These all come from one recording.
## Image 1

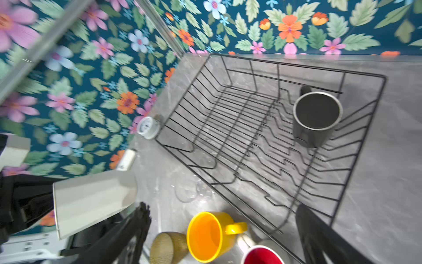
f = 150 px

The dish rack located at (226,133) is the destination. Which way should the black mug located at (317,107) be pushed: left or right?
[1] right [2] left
2
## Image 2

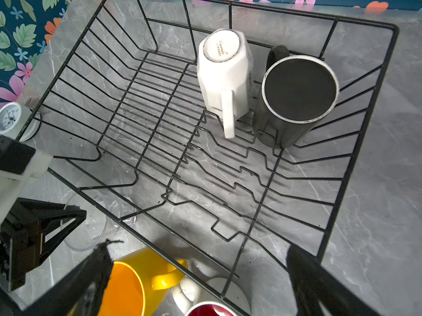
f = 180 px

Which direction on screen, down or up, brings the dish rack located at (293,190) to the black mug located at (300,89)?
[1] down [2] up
2
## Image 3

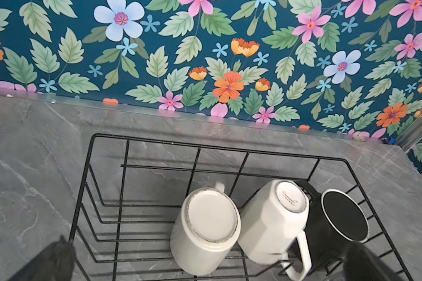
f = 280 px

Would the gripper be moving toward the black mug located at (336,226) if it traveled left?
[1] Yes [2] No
2
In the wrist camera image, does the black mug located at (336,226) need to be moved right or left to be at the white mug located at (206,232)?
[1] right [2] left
2
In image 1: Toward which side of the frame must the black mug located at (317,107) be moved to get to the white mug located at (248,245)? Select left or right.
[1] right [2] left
2
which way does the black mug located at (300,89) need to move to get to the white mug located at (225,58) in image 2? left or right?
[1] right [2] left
2
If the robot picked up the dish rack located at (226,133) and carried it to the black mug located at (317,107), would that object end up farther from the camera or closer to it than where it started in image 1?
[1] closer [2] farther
1
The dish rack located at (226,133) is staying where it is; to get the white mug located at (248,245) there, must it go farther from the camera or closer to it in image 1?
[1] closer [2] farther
2
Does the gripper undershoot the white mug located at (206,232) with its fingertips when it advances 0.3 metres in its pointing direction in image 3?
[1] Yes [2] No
2
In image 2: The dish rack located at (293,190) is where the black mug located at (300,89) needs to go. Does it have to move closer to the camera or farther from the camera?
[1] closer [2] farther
2
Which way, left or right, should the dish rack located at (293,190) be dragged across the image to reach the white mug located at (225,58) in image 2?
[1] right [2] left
2
